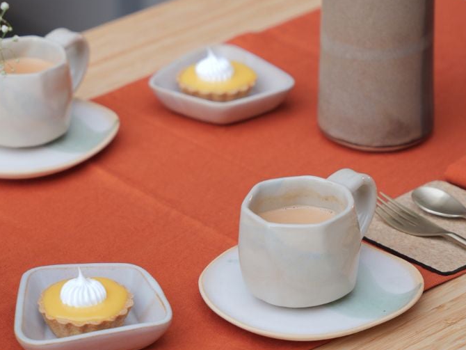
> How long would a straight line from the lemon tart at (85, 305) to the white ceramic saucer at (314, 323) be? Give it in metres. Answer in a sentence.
The distance separating the lemon tart at (85, 305) and the white ceramic saucer at (314, 323) is roughly 0.15m.
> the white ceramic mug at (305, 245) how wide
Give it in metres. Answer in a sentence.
To fit around the white ceramic mug at (305, 245), the fingers should spread 0.09m.
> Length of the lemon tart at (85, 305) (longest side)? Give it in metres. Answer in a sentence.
The span of the lemon tart at (85, 305) along its longest direction is 0.06m.
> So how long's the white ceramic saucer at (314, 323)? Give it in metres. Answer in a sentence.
The longest side of the white ceramic saucer at (314, 323) is approximately 0.15m.
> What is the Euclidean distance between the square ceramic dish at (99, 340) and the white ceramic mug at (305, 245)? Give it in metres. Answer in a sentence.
Going straight from the square ceramic dish at (99, 340) to the white ceramic mug at (305, 245) covers 0.15m.
